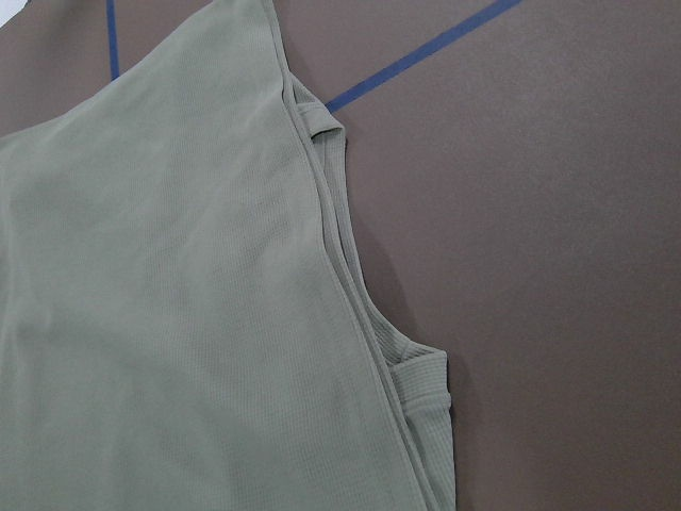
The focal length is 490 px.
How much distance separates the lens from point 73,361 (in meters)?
0.35

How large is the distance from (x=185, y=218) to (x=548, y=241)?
0.779ft

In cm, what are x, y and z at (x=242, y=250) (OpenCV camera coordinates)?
(-6.4, -0.2, 31.4)

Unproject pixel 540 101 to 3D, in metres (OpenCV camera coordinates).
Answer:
(0.105, -0.081, 0.261)

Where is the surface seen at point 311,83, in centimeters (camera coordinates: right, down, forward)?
(-2.1, -11.8, 34.0)

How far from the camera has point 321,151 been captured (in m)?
0.31

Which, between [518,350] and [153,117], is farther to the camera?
[153,117]

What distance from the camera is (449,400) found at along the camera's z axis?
0.23m

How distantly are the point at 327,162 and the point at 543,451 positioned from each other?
0.20 m

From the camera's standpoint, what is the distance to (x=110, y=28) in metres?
0.49

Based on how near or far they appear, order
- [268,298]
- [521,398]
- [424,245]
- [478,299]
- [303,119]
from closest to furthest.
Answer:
1. [521,398]
2. [478,299]
3. [424,245]
4. [268,298]
5. [303,119]

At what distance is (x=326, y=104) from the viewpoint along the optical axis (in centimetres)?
32.6

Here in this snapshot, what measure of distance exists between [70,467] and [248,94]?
0.929 feet

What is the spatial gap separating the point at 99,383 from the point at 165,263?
91 millimetres

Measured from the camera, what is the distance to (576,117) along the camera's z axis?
0.818ft

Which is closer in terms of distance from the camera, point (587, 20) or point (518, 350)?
point (518, 350)

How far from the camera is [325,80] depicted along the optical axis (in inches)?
13.18

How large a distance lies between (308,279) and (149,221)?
0.491 ft

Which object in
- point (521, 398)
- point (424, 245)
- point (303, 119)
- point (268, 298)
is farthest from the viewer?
point (303, 119)

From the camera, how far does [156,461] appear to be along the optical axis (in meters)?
0.29

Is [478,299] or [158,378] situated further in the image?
[158,378]

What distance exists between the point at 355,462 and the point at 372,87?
0.724ft

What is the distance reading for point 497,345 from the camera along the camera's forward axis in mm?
229
